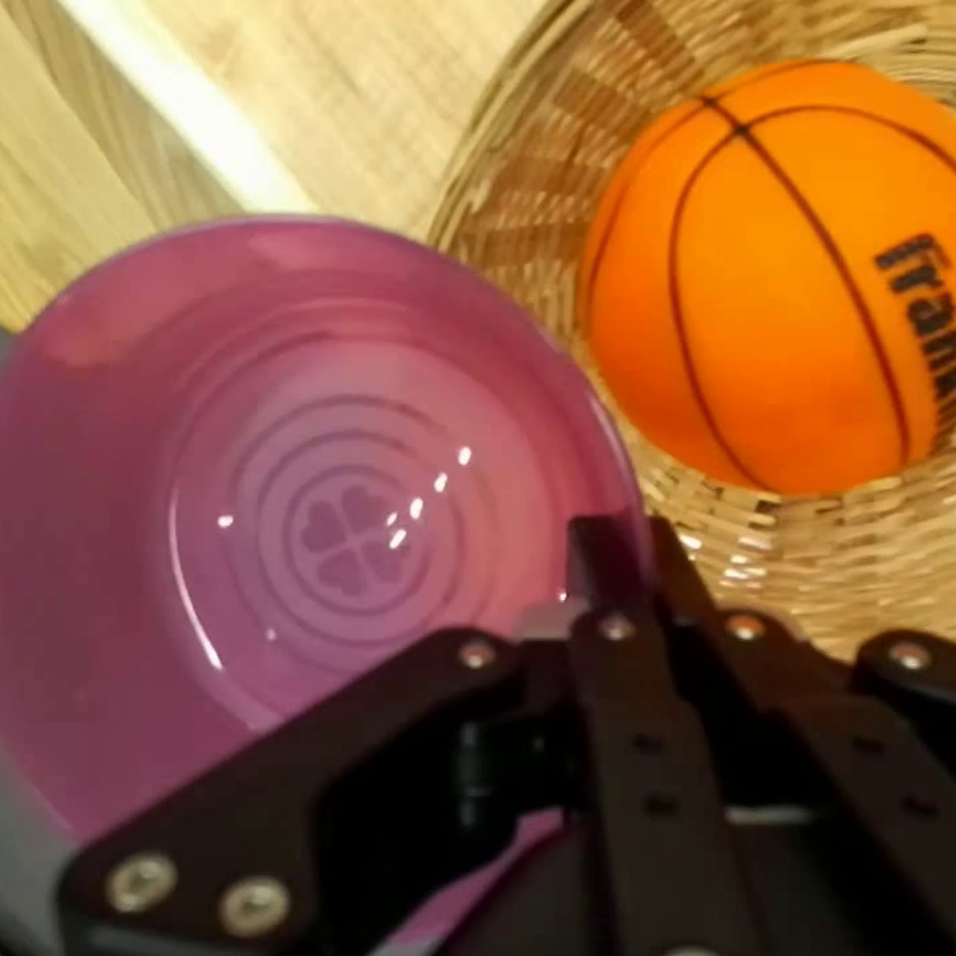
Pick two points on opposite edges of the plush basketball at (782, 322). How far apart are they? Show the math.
Physical size ≈ 8.1 cm
Edge pixels: (707, 473), (902, 83)
Size in pixels = sqrt((902 - 707)^2 + (473 - 83)^2) = 436 px
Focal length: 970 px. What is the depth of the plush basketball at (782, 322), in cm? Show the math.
Depth = focal length * physical size / size in pixels = 970 * 8.1 / 436 = 18.0 cm
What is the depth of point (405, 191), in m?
0.280
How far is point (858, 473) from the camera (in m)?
0.194
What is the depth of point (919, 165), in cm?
17.2
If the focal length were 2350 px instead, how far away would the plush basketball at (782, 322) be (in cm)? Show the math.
Depth = focal length * physical size / size in pixels = 2350 * 8.1 / 436 = 43.7 cm
